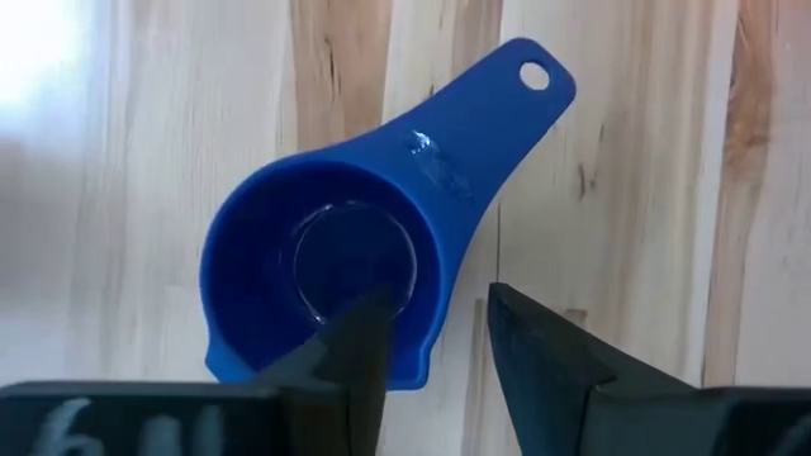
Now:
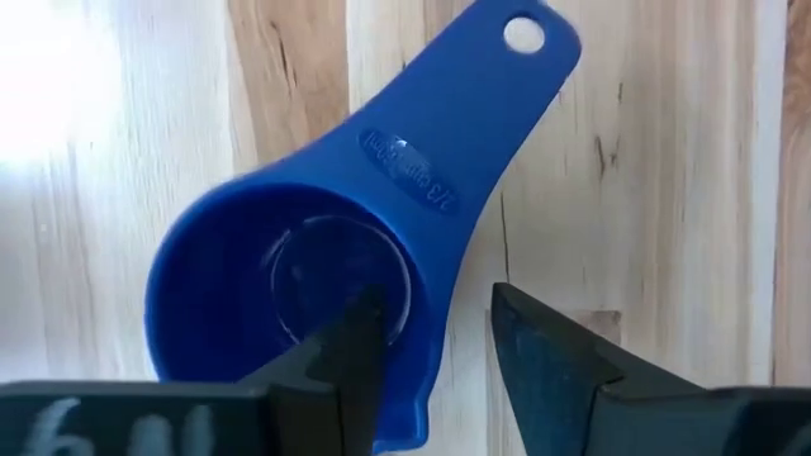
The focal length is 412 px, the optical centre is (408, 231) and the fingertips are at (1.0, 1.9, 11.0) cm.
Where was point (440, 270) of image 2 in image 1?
[453, 247]
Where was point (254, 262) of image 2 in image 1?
[286, 234]
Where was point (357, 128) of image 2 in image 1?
[401, 127]
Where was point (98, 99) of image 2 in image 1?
[162, 85]
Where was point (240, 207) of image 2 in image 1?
[295, 178]
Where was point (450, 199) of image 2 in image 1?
[466, 191]
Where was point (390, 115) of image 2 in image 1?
[429, 120]
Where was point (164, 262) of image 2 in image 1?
[220, 222]
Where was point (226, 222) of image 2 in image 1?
[280, 191]
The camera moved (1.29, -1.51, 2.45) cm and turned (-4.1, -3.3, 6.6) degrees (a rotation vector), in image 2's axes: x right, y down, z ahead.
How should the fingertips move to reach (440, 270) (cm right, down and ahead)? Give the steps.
In image 1: (453, 247)
Lens distortion: small
Without the rotation = (453, 247) rotated by (4.1, 3.3, -6.6) degrees = (477, 211)
Parallax in y = 211 − 270 = -59 px
Pixels from centre = 211 − 231 = -20 px
Depth = (focal length × move down − pixels from centre × move ahead) / parallax = (412 × (-1.51) − (-20) × 2.45) / (-59) = (-622.12 − (-49)) / (-59) = -573.12 / (-59) = 9.7 cm
Right of the camera = (x − centre x) × depth / focal length = (440 − 408) × 9.7 / 412 = 0.8 cm
Down from the camera = (y − centre y) × depth / focal length = (270 − 231) × 9.7 / 412 = 0.9 cm
Offset = (right, down, depth) − fingertips = (0.8, 0.9, 9.7) − (1.0, 1.9, 11.0) = (-0.2, -1.0, -1.3) cm
Would closing now pinch that exact spot? maybe
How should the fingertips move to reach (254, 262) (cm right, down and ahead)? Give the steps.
In image 1: (286, 234)
Lens distortion: small
Without the rotation = (286, 234) rotated by (4.1, 3.3, -6.6) degrees = (311, 217)
Parallax in x = 311 − 254 = 57 px
Pixels from centre = 311 − 408 = -97 px
Depth = (focal length × move right − pixels from centre × move ahead) / parallax = (412 × 1.29 − (-97) × 2.45) / 57 = (531.48 − (-237.65)) / 57 = 769.13 / 57 = 13.5 cm
Right of the camera = (x − centre x) × depth / focal length = (254 − 408) × 13.5 / 412 = -5.0 cm
Down from the camera = (y − centre y) × depth / focal length = (262 − 231) × 13.5 / 412 = 1.0 cm
Offset = (right, down, depth) − fingertips = (-5.0, 1.0, 13.5) − (1.0, 1.9, 11.0) = (-6.0, -0.9, 2.5) cm
Would closing now pinch that exact spot? no
